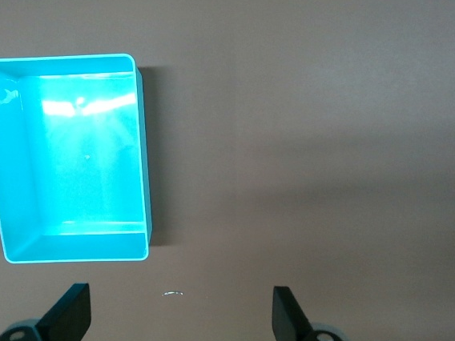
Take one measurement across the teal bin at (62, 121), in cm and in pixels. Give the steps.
Actual size ≈ 32.3 cm
Edge pixels: (55, 57), (68, 261)
Size in the image = √((68 - 55)² + (261 - 57)²) = 204 px
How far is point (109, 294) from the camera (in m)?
0.638
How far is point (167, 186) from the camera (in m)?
0.588
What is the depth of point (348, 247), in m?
0.615
